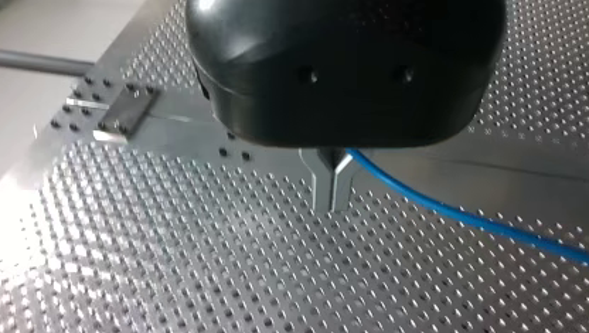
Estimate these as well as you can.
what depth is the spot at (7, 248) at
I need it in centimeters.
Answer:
Relative to the camera, the spot at (7, 248) sits at a depth of 47.1 centimeters.
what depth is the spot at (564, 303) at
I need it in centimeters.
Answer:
Relative to the camera, the spot at (564, 303) sits at a depth of 40.1 centimeters.
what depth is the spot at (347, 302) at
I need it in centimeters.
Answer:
Relative to the camera, the spot at (347, 302) sits at a depth of 41.4 centimeters.
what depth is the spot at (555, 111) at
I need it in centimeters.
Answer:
Relative to the camera, the spot at (555, 111) sits at a depth of 55.3 centimeters.
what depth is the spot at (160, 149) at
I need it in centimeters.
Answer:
Relative to the camera, the spot at (160, 149) sits at a depth of 55.0 centimeters.
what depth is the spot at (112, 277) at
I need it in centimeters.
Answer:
Relative to the camera, the spot at (112, 277) sits at a depth of 44.4 centimeters.
